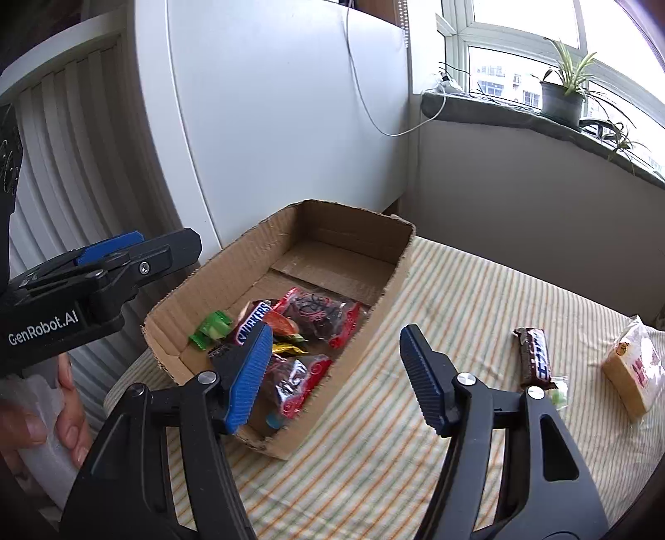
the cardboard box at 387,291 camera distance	20.0 centimetres
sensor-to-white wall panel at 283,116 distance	31.1 centimetres
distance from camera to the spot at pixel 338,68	35.0 centimetres
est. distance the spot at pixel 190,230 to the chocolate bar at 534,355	28.5 centimetres
